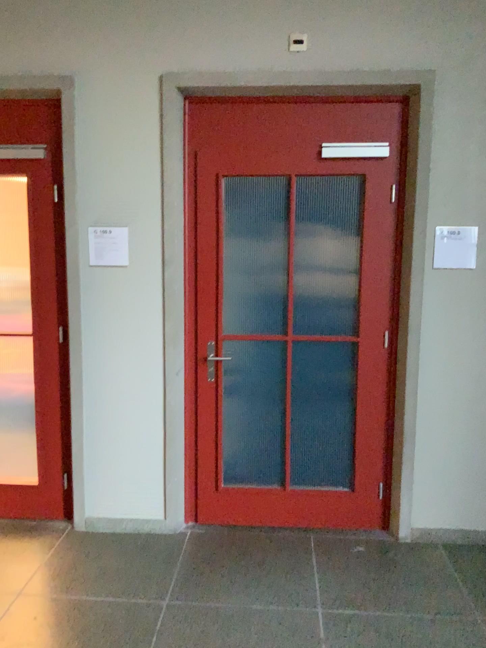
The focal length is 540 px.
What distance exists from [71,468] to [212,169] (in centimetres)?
186

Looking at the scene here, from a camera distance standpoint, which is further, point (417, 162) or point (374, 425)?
point (374, 425)

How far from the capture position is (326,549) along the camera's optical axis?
2.88 m

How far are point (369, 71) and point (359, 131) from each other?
29cm

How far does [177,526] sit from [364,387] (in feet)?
4.30

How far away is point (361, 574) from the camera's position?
2.66 meters

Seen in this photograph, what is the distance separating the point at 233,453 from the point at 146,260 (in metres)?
1.19

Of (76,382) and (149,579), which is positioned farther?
(76,382)

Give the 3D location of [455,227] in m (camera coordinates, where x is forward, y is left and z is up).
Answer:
(2.77, -1.10, 0.46)

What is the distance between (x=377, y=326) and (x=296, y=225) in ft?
2.30

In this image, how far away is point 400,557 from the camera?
2.81m

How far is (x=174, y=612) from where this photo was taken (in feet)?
7.76

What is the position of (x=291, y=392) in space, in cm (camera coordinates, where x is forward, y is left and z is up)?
(299, -27, -42)

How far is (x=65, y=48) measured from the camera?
280cm

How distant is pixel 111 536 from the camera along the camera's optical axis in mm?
2994

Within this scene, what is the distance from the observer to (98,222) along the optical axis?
2891mm

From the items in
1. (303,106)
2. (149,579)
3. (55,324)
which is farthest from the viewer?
(55,324)

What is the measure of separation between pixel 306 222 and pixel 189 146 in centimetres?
74

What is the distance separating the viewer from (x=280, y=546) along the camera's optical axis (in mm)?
2900

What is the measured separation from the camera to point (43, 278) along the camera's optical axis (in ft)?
9.88

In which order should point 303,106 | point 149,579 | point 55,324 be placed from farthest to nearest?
1. point 55,324
2. point 303,106
3. point 149,579

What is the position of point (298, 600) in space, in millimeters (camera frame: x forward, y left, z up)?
(2469, -260, -1296)

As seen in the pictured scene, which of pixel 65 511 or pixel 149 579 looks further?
pixel 65 511
